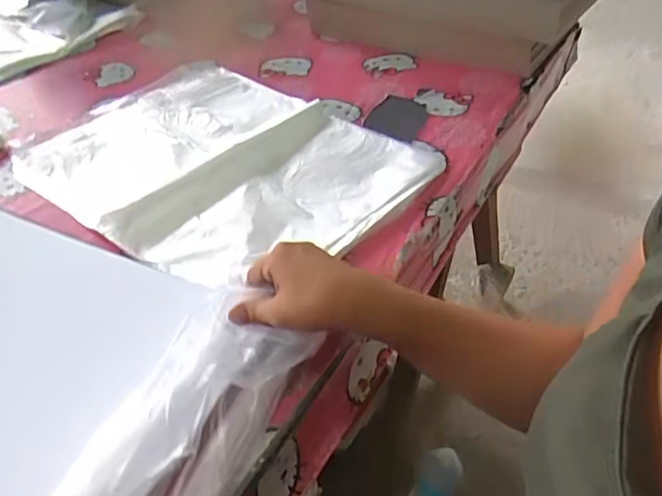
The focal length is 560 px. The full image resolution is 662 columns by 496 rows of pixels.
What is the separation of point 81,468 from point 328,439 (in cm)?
19.3

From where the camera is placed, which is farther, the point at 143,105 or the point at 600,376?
the point at 143,105

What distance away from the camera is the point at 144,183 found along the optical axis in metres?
0.647

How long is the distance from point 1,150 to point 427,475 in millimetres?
868

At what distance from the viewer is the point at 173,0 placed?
3.687ft

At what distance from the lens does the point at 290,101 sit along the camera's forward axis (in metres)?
0.761

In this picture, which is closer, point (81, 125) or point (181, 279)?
point (181, 279)

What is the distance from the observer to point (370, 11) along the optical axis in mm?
879

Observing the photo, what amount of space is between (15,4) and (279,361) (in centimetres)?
106.3

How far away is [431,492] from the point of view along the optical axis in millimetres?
1043

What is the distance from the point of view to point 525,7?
719mm

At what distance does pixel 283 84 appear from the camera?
0.825 metres

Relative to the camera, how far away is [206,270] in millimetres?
517

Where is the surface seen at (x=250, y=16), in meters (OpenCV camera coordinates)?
(-0.156, -0.447, 1.090)

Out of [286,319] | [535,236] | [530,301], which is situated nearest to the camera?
[286,319]

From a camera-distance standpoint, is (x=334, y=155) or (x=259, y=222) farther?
(x=334, y=155)

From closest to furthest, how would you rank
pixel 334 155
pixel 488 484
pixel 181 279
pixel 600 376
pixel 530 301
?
pixel 600 376
pixel 181 279
pixel 334 155
pixel 488 484
pixel 530 301

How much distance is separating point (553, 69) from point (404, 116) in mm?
276

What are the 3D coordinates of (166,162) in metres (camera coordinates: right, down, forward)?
(-0.193, -0.100, 0.659)

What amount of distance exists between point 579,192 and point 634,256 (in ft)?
1.230

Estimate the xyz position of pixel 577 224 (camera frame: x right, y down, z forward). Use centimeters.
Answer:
(82.3, -7.8, 187.9)

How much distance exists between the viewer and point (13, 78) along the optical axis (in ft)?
2.857

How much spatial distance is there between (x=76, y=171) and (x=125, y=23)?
0.468 metres
